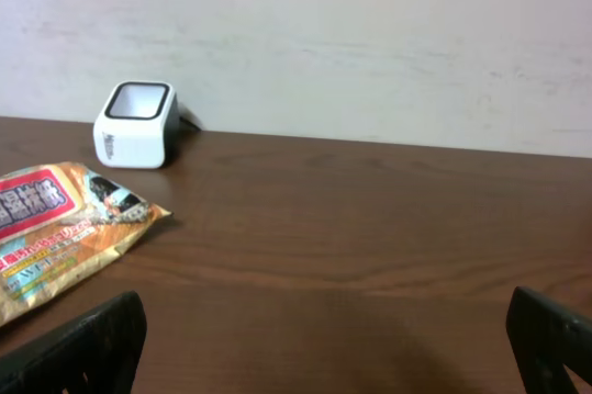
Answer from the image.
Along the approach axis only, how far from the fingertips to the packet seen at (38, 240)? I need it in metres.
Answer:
Something like 0.169 m.
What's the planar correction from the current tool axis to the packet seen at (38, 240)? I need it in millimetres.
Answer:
The alignment correction needed for the packet seen at (38, 240) in the end effector's frame is 228 mm to the left and 80 mm down.
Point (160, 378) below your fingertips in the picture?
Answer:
Yes.
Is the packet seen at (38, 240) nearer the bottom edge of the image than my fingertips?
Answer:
No.
